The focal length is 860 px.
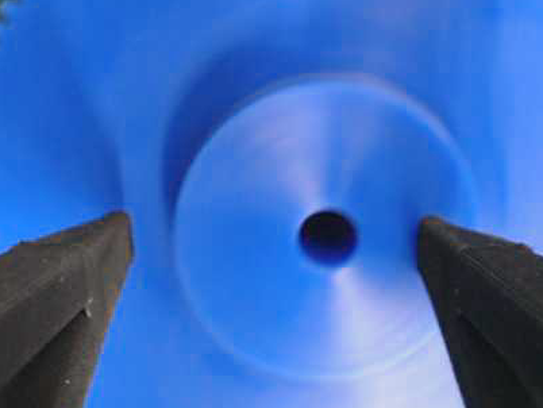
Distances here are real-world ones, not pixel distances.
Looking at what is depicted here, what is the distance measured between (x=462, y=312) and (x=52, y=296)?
67 mm

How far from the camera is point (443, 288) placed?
0.159m

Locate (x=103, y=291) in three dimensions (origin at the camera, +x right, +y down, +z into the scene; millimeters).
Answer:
(-29, 15, 151)

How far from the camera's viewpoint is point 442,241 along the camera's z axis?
0.156 meters

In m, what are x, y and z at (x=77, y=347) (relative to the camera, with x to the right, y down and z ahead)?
(-0.032, 0.023, 0.141)

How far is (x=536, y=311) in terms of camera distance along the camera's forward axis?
0.354 ft

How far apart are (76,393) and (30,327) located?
0.024m

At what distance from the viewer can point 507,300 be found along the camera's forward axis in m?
0.120

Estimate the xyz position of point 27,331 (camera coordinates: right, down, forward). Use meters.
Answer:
(-0.033, 0.017, 0.119)

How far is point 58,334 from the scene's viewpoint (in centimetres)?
14.0

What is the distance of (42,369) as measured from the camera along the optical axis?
13.6cm

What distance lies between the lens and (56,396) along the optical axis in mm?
134

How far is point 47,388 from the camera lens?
13.5 cm

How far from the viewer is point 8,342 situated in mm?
113

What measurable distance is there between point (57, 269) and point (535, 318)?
0.069 meters
